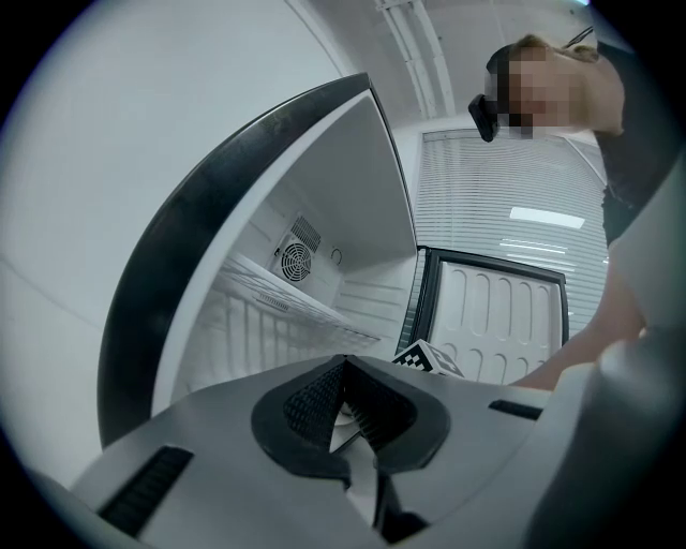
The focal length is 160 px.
- the point at x=328, y=150 depth value: 213 millimetres
- lens-to-point at x=344, y=298 distance: 448 millimetres
- nearer the camera, the point at x=357, y=139 or the point at x=359, y=353: the point at x=357, y=139
- more distant of the point at x=412, y=135 / the point at x=258, y=227: the point at x=412, y=135
- real distance the point at x=403, y=136 to the point at x=258, y=227: 1330 millimetres
